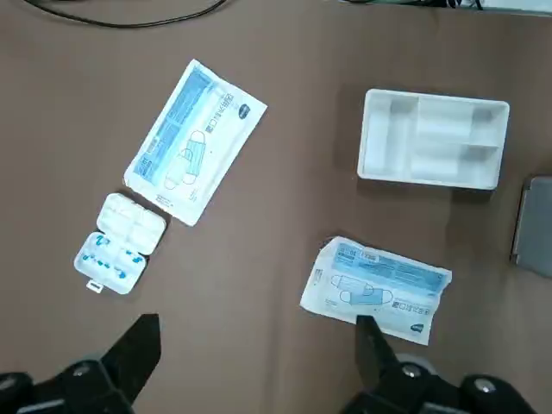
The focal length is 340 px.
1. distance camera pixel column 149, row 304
60.7 centimeters
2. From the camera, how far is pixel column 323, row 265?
59.0 centimeters
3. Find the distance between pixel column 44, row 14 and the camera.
55.5 centimeters
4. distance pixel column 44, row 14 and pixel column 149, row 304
52.6 centimeters
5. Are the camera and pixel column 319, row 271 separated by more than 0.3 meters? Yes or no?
yes
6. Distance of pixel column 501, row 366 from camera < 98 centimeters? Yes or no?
yes
